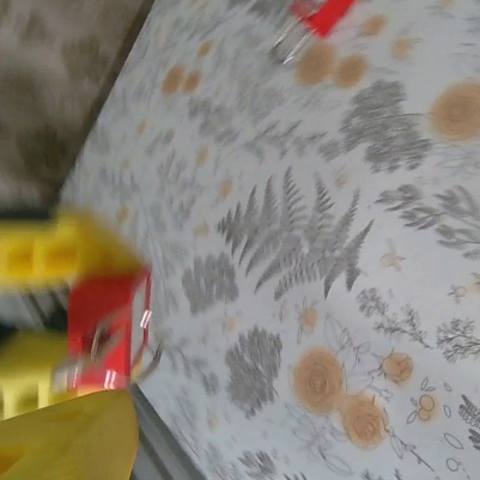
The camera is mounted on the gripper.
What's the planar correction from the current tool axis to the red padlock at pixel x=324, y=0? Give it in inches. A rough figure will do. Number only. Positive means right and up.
1, 3
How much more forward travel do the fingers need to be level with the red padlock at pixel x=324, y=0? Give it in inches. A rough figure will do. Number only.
14
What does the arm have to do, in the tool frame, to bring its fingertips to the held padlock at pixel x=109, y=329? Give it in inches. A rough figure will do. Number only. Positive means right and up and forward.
-3, -1, 2
